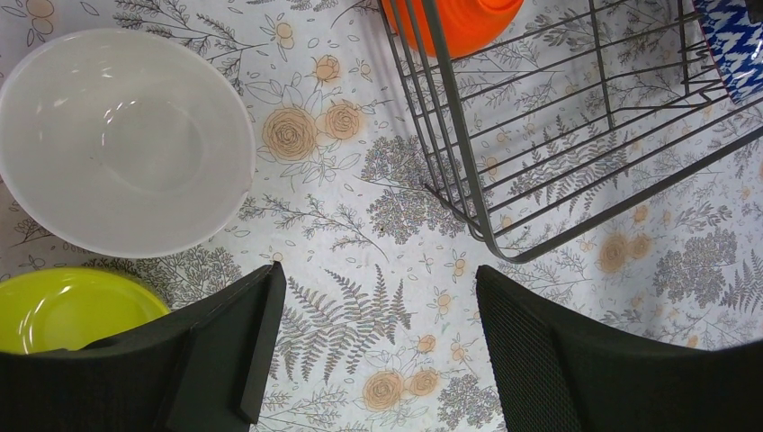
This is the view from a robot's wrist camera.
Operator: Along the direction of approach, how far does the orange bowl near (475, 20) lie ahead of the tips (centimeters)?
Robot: 16.2 centimeters
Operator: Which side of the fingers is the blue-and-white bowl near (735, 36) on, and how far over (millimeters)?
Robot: right: 255 millimeters
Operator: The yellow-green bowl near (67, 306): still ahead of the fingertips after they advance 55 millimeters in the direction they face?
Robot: no
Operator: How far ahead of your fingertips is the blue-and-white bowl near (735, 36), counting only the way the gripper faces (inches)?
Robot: 7.8 inches
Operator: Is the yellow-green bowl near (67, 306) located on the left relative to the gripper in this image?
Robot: yes
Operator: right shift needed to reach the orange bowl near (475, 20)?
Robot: yes
